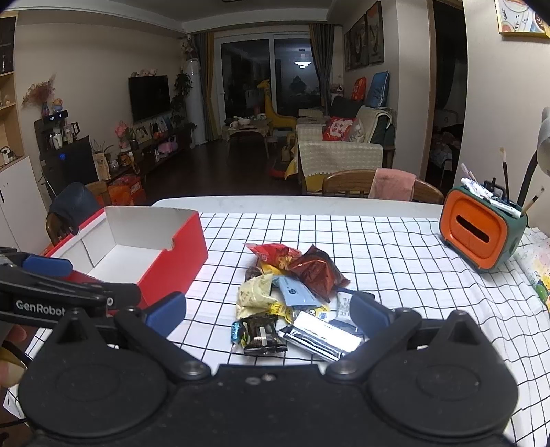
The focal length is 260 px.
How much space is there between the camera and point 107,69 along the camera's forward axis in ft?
7.267

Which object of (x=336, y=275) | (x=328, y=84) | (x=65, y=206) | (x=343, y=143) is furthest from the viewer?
(x=328, y=84)

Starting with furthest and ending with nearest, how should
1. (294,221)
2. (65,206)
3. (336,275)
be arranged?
(65,206) > (294,221) > (336,275)

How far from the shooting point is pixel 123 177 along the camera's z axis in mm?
2329

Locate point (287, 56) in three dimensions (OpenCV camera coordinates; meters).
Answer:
(0.347, -3.397, 4.024)

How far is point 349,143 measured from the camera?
1968 mm

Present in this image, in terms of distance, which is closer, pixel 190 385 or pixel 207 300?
pixel 190 385

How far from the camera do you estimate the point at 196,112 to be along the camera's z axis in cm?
433.7

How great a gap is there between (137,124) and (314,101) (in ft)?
10.674

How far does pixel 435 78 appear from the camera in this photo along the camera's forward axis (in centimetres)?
153.7

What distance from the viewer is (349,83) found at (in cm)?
351.0

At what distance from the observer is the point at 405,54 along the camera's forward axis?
4.906ft

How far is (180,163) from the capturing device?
366.5cm

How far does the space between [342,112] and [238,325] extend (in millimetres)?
3744

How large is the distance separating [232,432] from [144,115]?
4.154 m

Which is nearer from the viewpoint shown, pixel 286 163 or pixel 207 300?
pixel 207 300

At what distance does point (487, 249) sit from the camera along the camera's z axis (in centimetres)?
38.4

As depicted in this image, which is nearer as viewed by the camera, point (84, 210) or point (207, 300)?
point (207, 300)

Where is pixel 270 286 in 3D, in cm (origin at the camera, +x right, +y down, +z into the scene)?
(0.0, 8.6, 41.4)

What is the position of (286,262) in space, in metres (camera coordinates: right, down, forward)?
(0.028, 0.049, 0.436)

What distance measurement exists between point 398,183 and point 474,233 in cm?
43.0

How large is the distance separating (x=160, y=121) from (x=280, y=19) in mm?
2731

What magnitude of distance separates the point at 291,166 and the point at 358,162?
590 millimetres
